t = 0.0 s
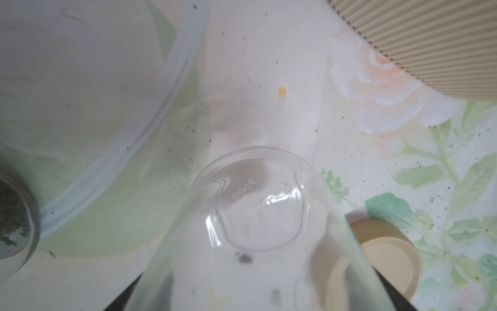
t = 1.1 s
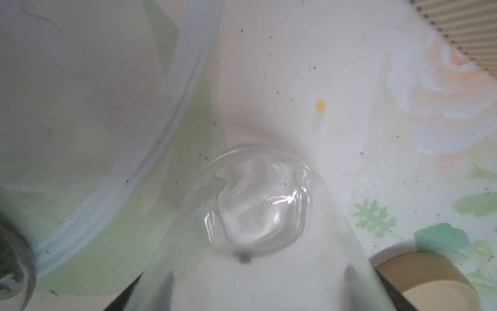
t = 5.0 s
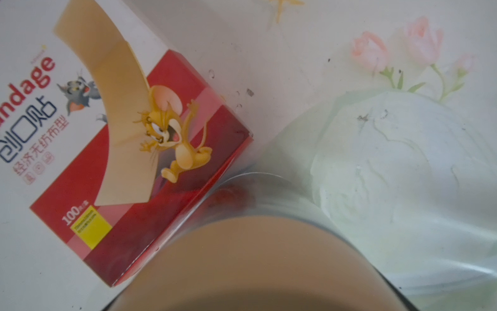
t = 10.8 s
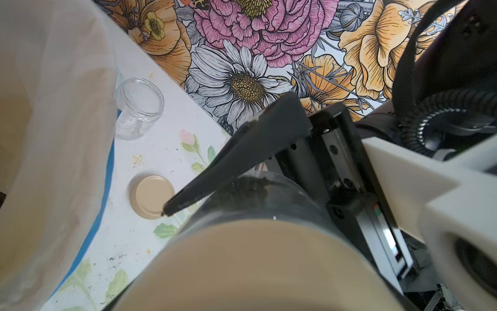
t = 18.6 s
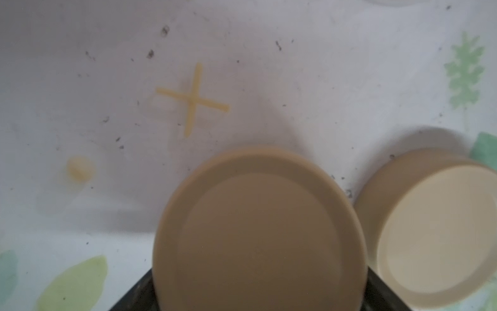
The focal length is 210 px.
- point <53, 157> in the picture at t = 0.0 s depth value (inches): 6.4
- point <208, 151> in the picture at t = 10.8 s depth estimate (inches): 24.1
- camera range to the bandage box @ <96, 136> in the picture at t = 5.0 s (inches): 4.3
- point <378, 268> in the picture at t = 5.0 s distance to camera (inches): 5.7
